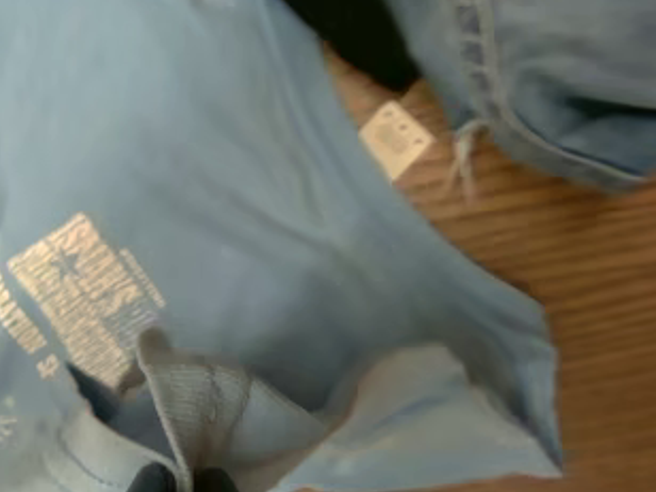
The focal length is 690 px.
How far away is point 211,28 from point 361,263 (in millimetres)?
127

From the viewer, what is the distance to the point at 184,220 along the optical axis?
1.051ft

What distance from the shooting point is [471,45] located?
0.761 feet

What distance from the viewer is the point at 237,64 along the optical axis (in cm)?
31.6

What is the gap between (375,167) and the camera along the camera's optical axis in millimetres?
313

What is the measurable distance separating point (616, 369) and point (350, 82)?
16.2 centimetres

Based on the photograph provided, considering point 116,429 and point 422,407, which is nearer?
point 422,407

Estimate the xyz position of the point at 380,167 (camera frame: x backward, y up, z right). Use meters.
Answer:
(-0.313, 0.034, 0.021)

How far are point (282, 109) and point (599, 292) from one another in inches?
6.00

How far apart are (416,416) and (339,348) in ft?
0.14

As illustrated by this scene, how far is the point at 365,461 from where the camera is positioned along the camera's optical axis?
0.31m

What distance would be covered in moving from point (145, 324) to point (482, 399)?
0.15 m

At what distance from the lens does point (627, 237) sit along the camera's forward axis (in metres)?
0.31

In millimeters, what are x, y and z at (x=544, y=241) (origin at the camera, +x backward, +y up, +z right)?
(-310, 2, 87)

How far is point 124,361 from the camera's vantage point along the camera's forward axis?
12.81 inches

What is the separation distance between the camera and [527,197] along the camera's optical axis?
1.017 ft

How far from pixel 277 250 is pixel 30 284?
0.13 meters

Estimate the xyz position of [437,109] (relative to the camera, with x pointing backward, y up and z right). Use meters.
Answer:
(-0.310, 0.058, 0.045)

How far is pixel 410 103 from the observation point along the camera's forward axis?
311mm
